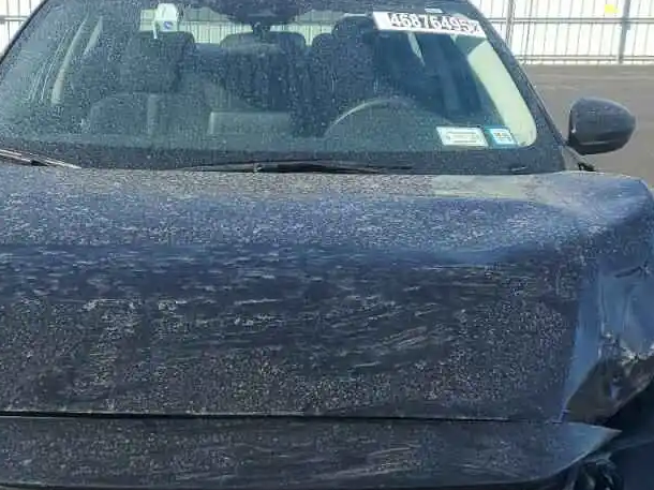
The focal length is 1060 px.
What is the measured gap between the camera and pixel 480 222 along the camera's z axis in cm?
254

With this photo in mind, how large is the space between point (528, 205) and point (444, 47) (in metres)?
1.10

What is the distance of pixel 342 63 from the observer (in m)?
3.46

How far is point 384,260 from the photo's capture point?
2274mm

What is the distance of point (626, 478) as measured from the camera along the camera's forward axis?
2.10m

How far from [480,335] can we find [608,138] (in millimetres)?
1906

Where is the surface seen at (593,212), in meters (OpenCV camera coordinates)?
(0.65, -0.07, 2.69)

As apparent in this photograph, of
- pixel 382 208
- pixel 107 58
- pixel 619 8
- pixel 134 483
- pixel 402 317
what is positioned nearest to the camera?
pixel 134 483

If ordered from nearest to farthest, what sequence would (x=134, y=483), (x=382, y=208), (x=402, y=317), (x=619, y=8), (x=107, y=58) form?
1. (x=134, y=483)
2. (x=402, y=317)
3. (x=382, y=208)
4. (x=107, y=58)
5. (x=619, y=8)

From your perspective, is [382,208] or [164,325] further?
[382,208]

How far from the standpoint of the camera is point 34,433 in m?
1.77

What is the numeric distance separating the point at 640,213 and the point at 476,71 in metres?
0.99

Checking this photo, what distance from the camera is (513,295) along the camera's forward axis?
2.19m

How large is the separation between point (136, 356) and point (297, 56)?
1778 millimetres

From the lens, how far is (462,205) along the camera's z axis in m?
2.68

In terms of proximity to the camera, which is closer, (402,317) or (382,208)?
(402,317)

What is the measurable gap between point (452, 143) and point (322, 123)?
39cm

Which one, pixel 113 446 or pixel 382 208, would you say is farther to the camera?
pixel 382 208

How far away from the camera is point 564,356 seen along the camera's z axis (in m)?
2.06

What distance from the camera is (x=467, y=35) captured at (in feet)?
12.3

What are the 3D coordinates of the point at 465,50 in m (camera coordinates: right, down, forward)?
(0.46, -0.65, 3.69)

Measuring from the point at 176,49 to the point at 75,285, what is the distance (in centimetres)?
153

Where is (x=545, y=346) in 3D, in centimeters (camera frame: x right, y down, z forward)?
(42, 20, 206)
